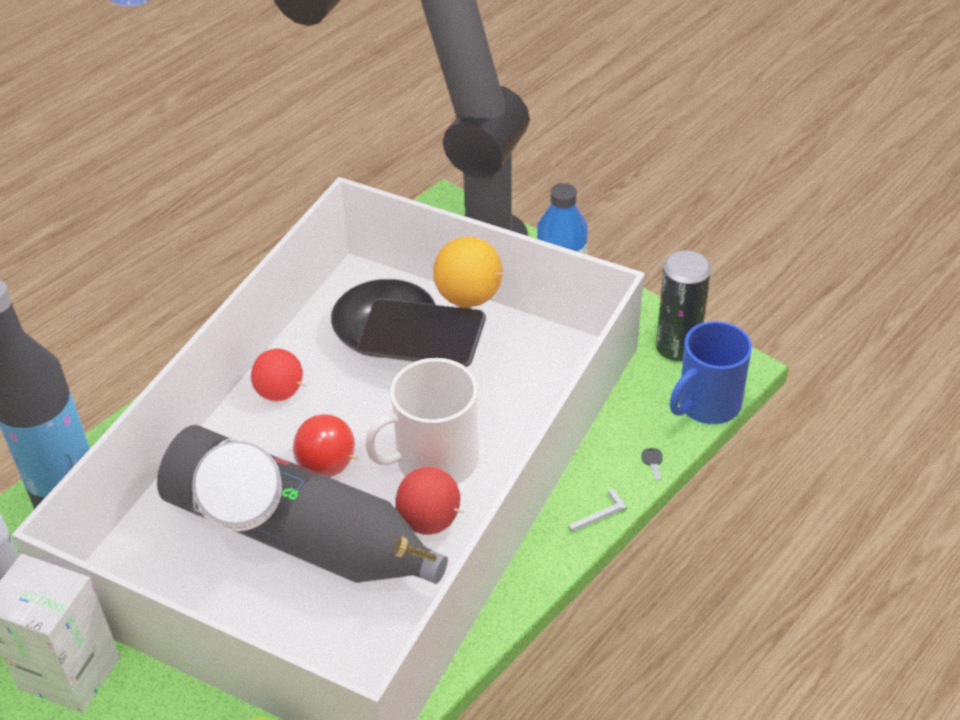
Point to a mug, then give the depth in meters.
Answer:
[709, 383], 1.486 meters

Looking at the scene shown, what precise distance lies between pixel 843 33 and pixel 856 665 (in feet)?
5.673

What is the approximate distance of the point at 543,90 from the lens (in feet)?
10.133

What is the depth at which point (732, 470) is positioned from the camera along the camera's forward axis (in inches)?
90.97

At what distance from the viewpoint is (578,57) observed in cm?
317.7

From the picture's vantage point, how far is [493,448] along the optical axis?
4.956 ft

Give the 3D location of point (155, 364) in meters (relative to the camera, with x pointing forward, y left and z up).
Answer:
(2.512, 0.597, -0.008)

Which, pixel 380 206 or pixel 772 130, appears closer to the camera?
pixel 380 206

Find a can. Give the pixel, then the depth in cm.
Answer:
(237, 485), 132.6 cm

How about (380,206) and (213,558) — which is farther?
(380,206)

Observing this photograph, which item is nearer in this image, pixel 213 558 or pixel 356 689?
pixel 356 689

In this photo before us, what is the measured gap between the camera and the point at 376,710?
117.6cm

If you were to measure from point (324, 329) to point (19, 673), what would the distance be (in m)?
0.549

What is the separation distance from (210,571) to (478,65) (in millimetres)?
623

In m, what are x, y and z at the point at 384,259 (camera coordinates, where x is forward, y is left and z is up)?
(1.717, 0.120, 0.126)

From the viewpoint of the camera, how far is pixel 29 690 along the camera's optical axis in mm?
1306

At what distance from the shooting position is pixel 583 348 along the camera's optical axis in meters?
1.615

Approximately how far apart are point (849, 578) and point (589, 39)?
1574 mm

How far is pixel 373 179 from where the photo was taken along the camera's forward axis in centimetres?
287.7
